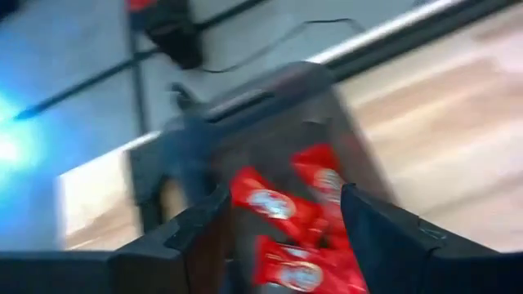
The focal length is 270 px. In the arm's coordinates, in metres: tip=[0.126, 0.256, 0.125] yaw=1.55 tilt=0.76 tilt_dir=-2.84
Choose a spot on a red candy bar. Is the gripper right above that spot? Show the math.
Red candy bar: pixel (289, 211)
Spot straight below the gripper: (317, 222)
Gap right in the picture ~ -0.021 m
Gap up in the picture ~ 0.009 m
Picture right, in the arm's axes = (cos(yaw), sin(yaw)) = (cos(1.55), sin(1.55)) = (0.021, 1.000)
Picture up, in the arm's axes = (-sin(yaw), cos(yaw)) = (-1.000, 0.021)
Move = gap right * picture right + gap up * picture up = -0.021 * (0.021, 1.000) + 0.009 * (-1.000, 0.021) = (-0.009, -0.021) m
Target = tip + move = (0.126, 0.256) + (-0.009, -0.021) = (0.117, 0.235) m
Length of the move = sqrt((-0.009)**2 + (-0.021)**2) = 0.023 m
Lined up (within 0.02 m)? 0.023 >= 0.02, so no
